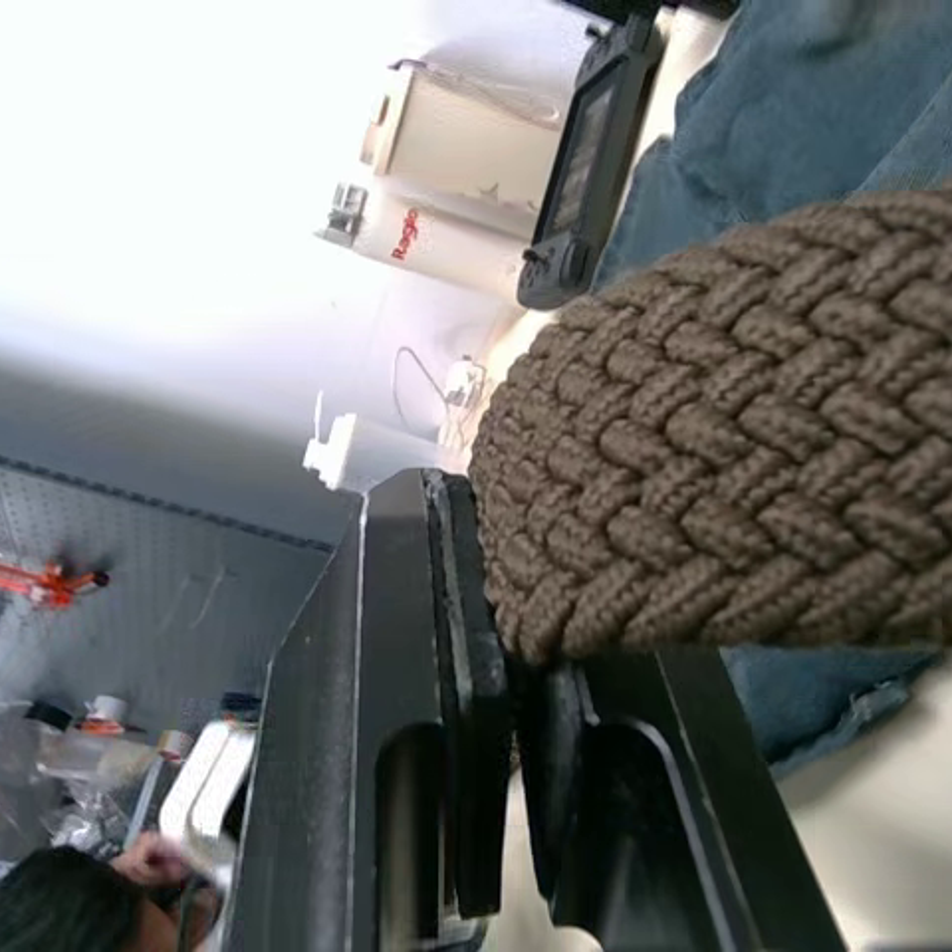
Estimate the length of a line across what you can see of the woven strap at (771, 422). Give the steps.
True size ≈ 3.2 cm
Endpoints: (766, 223), (778, 643)
Size in the image = √((778 − 766)² + (643 − 223)²) = 420 px
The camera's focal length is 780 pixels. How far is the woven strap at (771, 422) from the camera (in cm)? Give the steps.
Distance from the camera = focal length × true size / size in the image = 780 × 3.2 / 420 = 5.9 cm
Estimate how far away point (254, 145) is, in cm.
77.6
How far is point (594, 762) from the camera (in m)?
0.061
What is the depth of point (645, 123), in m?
0.558
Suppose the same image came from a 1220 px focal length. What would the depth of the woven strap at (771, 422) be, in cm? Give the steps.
Distance from the camera = focal length × true size / size in the image = 1220 × 3.2 / 420 = 9.3 cm
